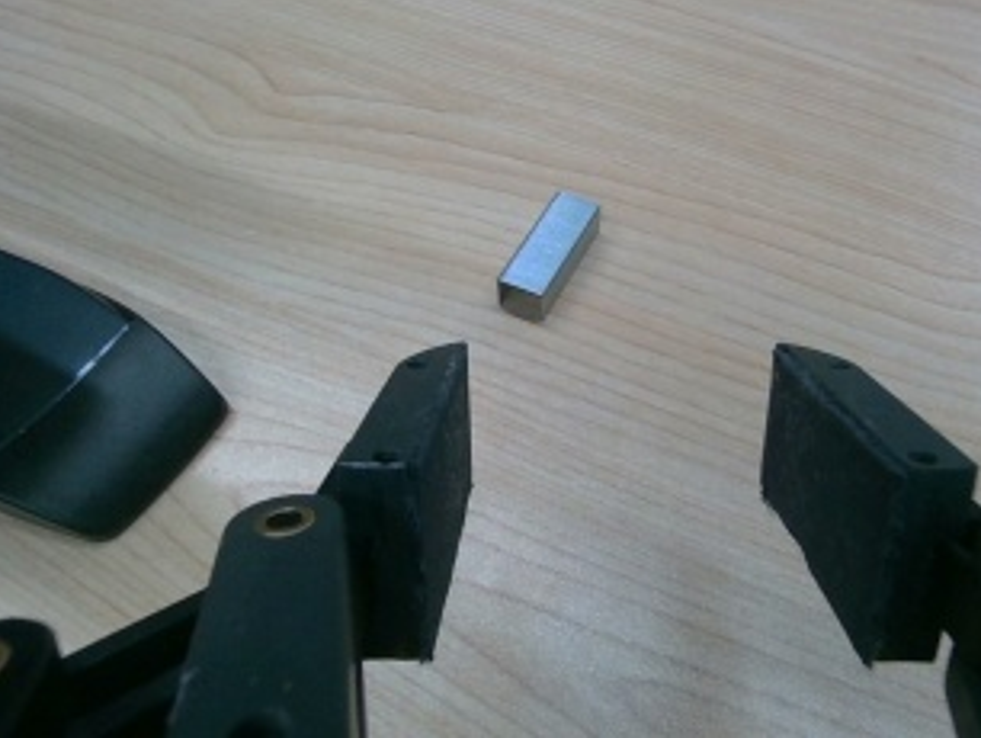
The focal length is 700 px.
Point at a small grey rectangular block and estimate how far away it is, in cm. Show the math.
Position in the image: (533, 277)
Edges: (525, 241), (571, 270)
Size in the image = √((571 - 525)² + (270 - 241)²) = 54 px
Actual size ≈ 1.4 cm
Depth = focal length × actual size / size in the image = 700 × 1.4 / 54 = 18.1 cm
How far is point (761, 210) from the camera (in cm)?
19.7
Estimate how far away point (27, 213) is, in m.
0.20
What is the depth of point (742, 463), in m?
0.15
